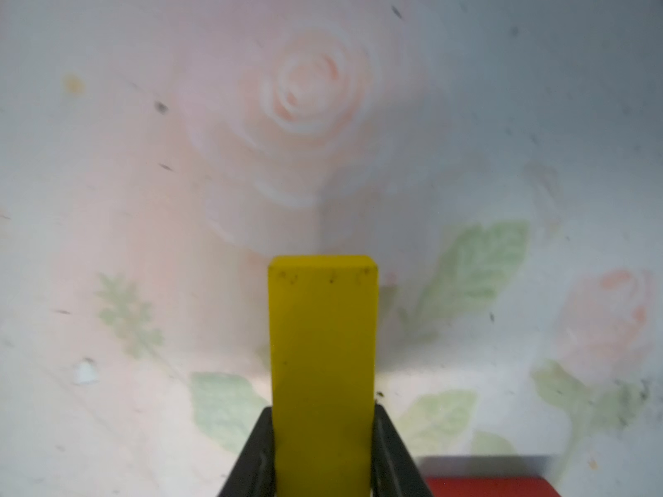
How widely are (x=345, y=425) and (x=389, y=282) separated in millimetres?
54

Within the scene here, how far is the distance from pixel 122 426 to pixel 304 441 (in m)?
0.093

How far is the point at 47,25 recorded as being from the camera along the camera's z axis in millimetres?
97

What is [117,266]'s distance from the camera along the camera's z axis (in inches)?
4.24

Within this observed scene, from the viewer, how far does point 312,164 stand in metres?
0.109

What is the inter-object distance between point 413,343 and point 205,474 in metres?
0.108

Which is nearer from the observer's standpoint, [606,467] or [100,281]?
[100,281]

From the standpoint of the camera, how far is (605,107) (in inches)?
4.54

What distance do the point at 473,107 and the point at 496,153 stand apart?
0.061 feet

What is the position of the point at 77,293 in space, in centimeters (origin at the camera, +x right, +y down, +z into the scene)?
(-10.5, 1.7, 10.7)

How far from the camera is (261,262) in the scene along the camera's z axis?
112 millimetres

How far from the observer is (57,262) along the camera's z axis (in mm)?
106

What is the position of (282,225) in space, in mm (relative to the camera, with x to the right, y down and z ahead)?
(-20, -8, 111)

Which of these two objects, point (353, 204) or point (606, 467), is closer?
point (353, 204)

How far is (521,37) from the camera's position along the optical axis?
11.0cm

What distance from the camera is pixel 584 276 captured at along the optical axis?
0.122 meters

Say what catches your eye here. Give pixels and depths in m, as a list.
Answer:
- spare yellow block (322, 344): 0.076 m
